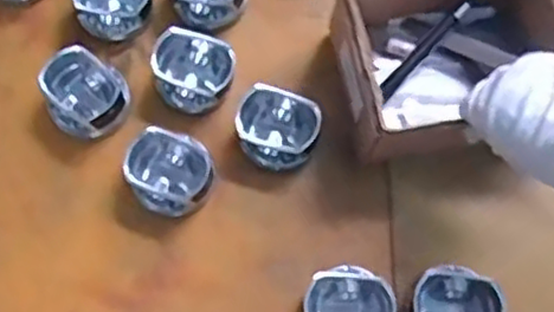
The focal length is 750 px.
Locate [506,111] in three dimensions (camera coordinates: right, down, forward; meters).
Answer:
(0.171, -0.033, 0.559)

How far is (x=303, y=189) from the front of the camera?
694 mm

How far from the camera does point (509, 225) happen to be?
2.295ft

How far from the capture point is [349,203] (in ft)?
2.265

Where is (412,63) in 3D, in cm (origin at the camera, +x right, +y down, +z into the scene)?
(12.9, -8.9, 71.1)

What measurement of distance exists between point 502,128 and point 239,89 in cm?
26.9

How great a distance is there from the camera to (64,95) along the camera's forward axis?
26.97 inches

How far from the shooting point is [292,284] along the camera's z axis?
67.5 centimetres

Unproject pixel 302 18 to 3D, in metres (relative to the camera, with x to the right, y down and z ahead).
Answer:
(0.026, -0.139, 0.747)

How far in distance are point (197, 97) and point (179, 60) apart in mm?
40

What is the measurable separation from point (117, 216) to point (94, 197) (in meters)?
0.030

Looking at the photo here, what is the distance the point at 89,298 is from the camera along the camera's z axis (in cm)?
67.4

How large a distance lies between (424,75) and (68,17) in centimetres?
35.2

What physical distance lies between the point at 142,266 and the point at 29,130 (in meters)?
0.168

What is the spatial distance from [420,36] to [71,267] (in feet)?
1.292

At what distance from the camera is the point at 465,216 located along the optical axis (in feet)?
2.297

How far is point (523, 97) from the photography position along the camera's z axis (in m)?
0.555

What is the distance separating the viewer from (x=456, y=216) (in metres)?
0.699
